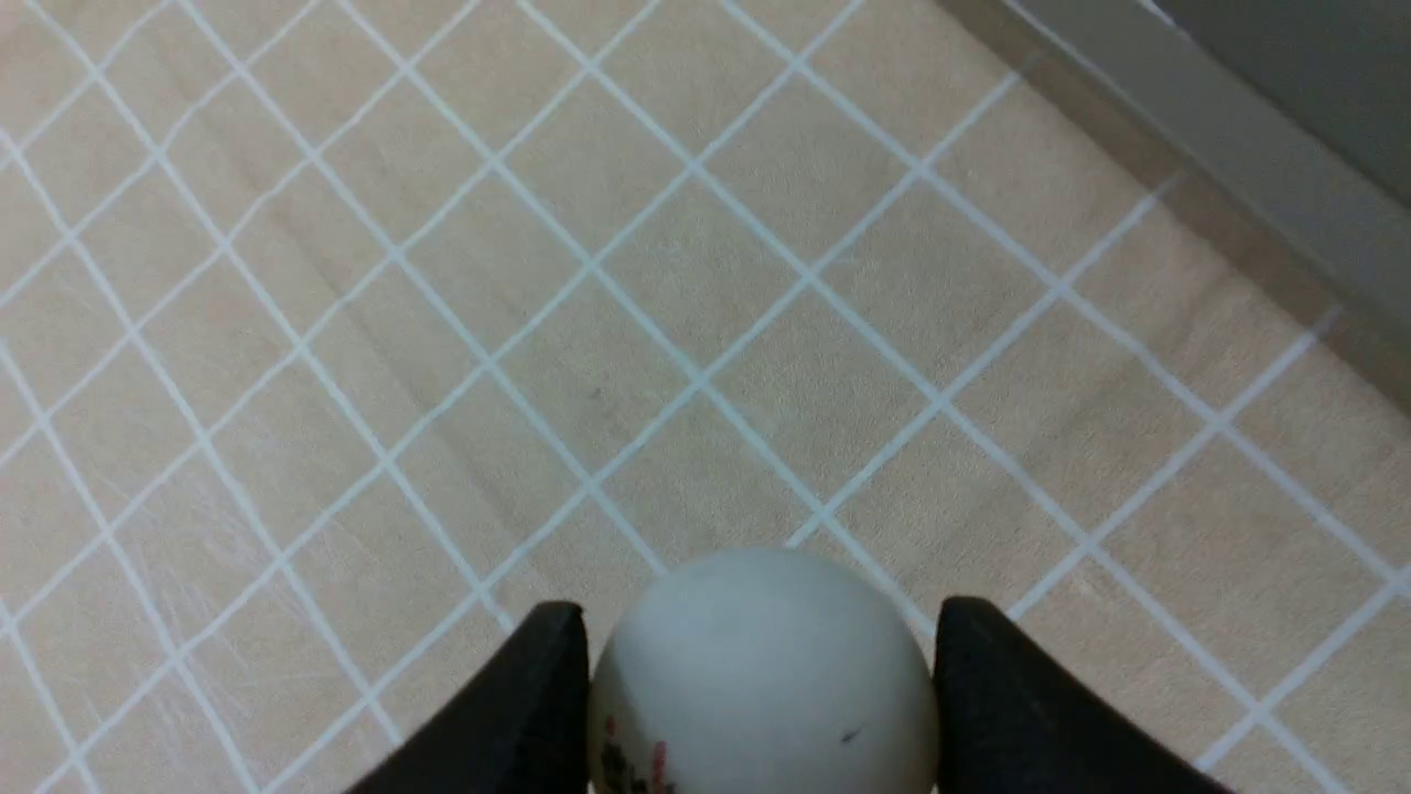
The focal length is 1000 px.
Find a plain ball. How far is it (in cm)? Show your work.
Position in the image: (762, 696)
Edge pixels: (595, 671), (927, 671)
Size in the image = 927 - 595 = 332 px
True size ≈ 3.5 cm
Depth = focal length · true size / size in the image = 1000 · 3.5 / 332 = 10.5 cm
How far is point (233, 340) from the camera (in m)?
0.303
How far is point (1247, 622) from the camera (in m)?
0.216
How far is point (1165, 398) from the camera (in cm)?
23.1
